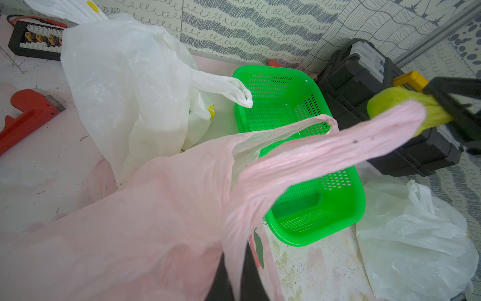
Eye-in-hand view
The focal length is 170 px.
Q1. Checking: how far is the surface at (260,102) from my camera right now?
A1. 50 cm

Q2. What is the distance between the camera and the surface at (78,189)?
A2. 29 cm

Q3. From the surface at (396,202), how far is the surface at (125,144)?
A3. 58 cm

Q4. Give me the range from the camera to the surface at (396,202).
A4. 40 cm

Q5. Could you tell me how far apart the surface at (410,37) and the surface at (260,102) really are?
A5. 57 cm

